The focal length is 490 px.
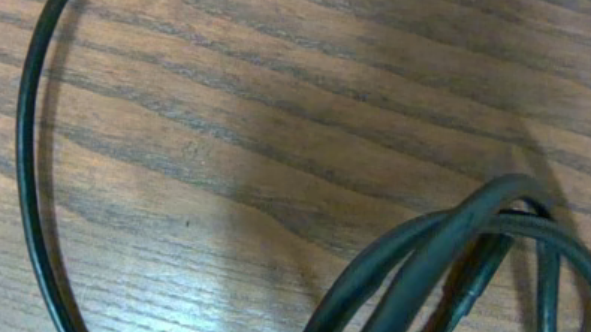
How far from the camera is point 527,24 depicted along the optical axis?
0.141 meters

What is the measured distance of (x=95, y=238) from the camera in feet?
0.455

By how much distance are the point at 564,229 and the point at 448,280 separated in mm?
32

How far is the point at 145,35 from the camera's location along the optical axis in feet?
0.464

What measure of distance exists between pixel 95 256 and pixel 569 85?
0.143m

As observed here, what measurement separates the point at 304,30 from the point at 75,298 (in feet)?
0.338

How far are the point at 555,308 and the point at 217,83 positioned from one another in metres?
0.112

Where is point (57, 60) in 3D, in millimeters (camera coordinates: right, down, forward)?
(-71, -31, 141)

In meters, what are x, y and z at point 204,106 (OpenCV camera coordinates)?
(-0.027, -0.017, 0.140)

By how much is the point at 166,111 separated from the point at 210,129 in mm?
14

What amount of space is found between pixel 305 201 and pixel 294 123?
22 millimetres

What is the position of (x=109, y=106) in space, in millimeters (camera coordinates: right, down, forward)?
(-55, -17, 141)

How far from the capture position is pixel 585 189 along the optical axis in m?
0.139

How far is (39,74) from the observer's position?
141mm

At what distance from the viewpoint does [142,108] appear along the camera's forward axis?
5.53 inches

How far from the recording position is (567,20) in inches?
5.56

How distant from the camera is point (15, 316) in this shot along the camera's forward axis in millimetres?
138

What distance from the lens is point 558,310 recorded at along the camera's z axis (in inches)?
5.39
